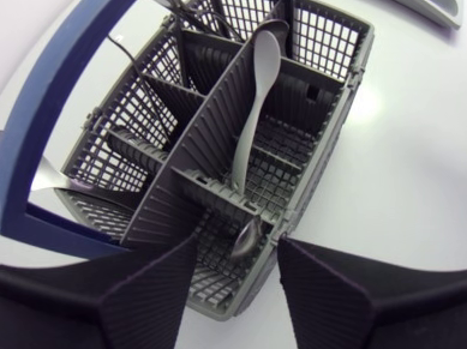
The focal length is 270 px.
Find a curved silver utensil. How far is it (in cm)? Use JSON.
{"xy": [249, 239], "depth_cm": 13.1}
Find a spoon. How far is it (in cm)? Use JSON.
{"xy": [51, 179], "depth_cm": 15.8}
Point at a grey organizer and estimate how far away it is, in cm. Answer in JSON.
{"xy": [157, 109], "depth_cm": 21.8}
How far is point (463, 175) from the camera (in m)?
0.226
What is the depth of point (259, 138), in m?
0.257
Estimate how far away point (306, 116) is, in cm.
21.6
